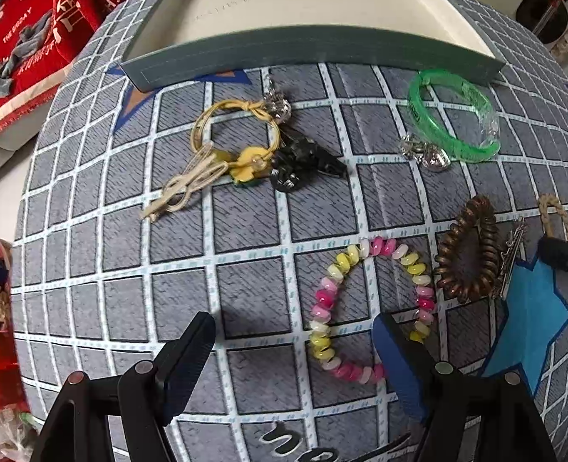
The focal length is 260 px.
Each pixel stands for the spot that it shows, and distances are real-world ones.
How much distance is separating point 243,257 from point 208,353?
0.049 m

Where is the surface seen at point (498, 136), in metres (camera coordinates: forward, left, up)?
(0.119, -0.143, 0.067)

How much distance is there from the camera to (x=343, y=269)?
11.8cm

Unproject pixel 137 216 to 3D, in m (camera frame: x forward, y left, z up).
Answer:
(0.134, 0.086, 0.010)

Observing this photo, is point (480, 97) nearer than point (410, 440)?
No

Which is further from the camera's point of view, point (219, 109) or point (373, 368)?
point (219, 109)

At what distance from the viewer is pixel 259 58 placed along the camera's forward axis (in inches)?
5.70

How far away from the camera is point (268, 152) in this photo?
0.124 m

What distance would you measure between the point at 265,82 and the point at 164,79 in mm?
74

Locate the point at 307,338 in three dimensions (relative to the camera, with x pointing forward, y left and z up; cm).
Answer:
(11.5, -1.1, -5.1)

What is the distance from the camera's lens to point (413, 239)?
122 mm

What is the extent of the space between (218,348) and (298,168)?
0.319ft

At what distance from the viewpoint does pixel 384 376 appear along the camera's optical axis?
107 millimetres

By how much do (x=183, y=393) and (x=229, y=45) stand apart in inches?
7.15

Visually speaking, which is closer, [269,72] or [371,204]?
[371,204]

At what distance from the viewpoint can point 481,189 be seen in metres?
0.126

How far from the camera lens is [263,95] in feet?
0.479

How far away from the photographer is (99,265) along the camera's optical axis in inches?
5.10

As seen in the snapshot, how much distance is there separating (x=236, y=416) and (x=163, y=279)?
0.082 metres

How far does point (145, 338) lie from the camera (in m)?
0.118
